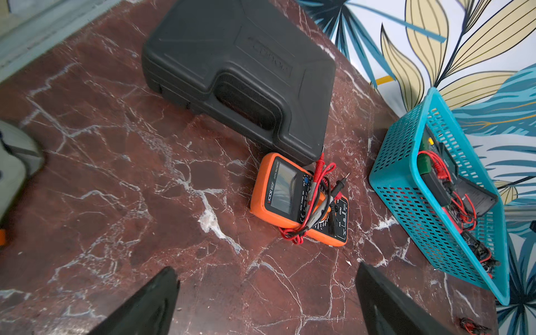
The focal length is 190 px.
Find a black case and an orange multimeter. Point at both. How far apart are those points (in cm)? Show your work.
Black case: pixel (229, 60), depth ~ 21.4 cm
Orange multimeter: pixel (283, 182), depth ~ 24.1 cm
Gap in the image plane ~ 14.6 cm
Depth gap = 24.1 - 21.4 = 2.7 cm
Total distance = sqrt(gap in the image plane**2 + depth gap**2) = sqrt(14.6**2 + 2.7**2) = 14.8 cm
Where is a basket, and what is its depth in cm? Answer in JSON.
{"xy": [397, 183], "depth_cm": 33.2}
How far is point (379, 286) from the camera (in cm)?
7.6
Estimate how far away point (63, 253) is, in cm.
16.5
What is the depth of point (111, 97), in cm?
20.7
